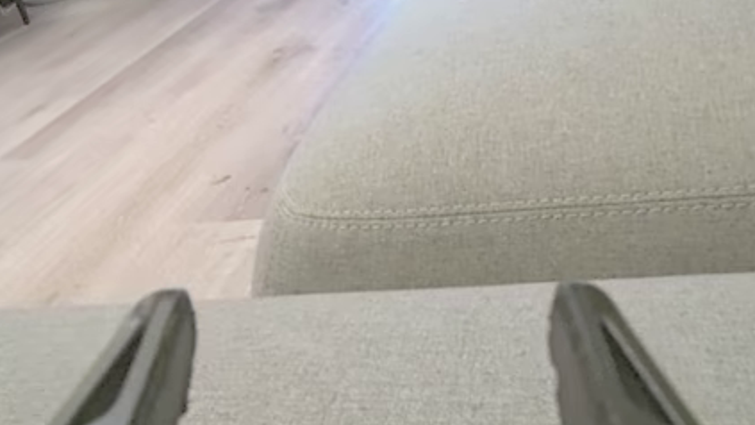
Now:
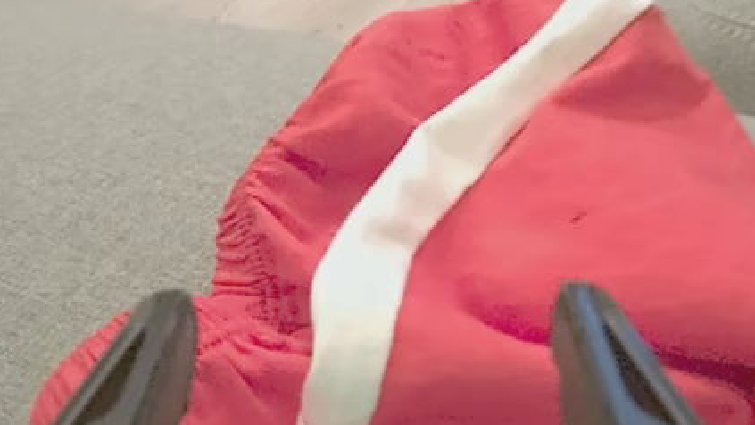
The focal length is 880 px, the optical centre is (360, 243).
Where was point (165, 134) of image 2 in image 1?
out of view
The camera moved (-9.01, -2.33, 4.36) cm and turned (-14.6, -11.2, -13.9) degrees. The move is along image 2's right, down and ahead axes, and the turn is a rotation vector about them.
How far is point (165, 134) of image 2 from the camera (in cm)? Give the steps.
Same point in image 1: out of view, so can't triangulate
Depth by eye ≈ 31.6 cm
